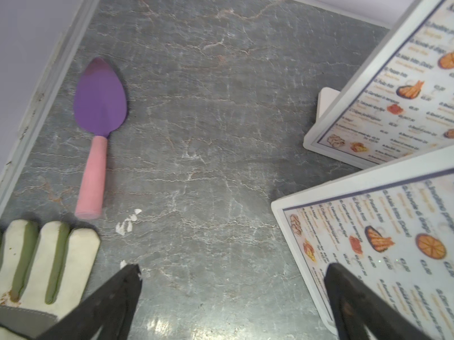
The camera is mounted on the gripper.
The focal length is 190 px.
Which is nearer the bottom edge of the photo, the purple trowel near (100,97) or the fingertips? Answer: the fingertips
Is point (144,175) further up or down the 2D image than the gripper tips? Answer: up
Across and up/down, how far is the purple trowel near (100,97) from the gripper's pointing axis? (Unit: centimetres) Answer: 18.5 to the left; 4.9 up
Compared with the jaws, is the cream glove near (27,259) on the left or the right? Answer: left
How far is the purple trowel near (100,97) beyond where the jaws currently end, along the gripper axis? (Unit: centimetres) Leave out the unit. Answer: 22.7
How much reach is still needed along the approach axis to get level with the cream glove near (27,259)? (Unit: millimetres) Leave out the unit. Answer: 95
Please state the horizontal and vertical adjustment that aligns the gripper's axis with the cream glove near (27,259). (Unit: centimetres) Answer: 24.1 to the left; 10.7 down
